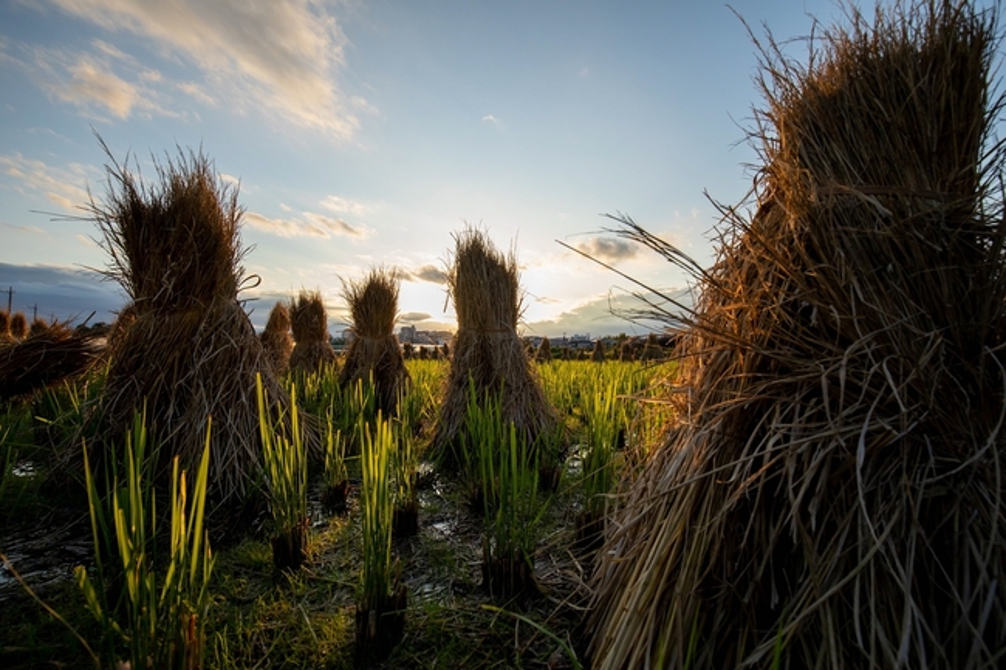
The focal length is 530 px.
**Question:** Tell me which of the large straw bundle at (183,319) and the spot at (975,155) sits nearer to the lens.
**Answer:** spot at (975,155)

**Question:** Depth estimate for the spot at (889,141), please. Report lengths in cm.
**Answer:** 77.7

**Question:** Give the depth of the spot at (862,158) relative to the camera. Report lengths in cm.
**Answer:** 79.0

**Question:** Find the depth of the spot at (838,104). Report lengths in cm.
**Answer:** 81.9

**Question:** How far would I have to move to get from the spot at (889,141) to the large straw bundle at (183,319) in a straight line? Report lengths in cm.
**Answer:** 171.3

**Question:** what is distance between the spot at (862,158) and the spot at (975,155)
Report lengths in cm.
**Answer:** 15.0

